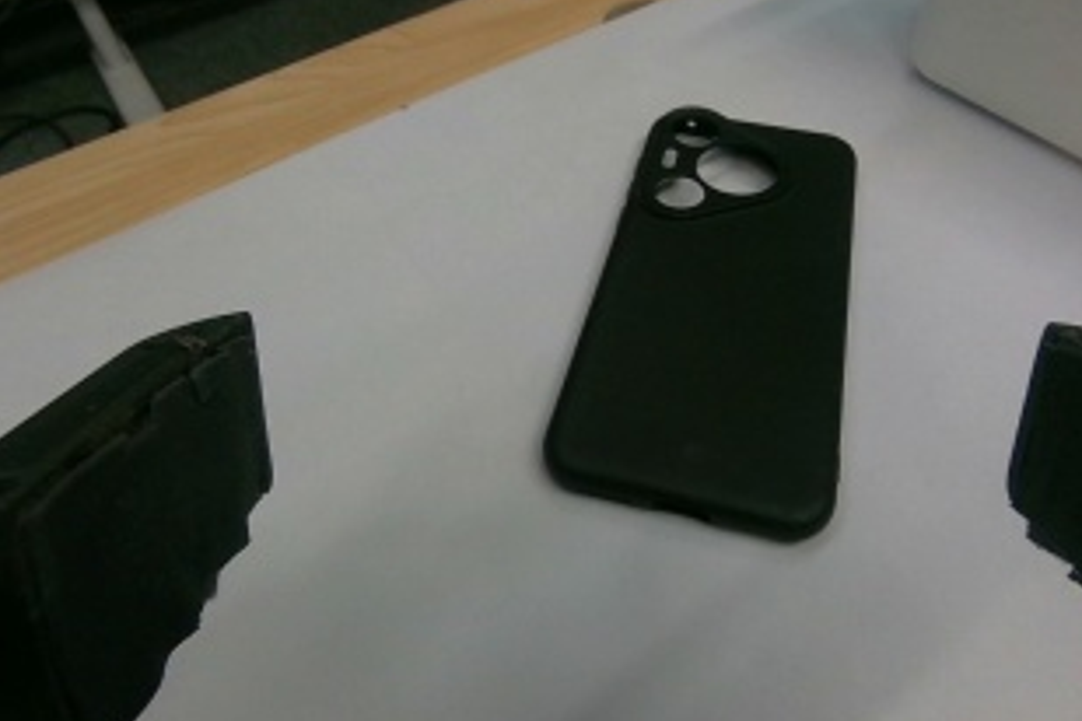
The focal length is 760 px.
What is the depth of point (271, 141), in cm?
34.2
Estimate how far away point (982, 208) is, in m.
0.27
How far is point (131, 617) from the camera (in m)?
0.07
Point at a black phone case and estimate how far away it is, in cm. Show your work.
Pixel: (716, 327)
Edge pixels: (596, 287), (844, 348)
Span in pixels = sqrt((844 - 596)^2 + (348 - 287)^2) = 255 px
Physical span ≈ 7.6 cm
Distance from the camera = focal length * physical span / span in pixels = 760 * 7.6 / 255 = 22.7 cm
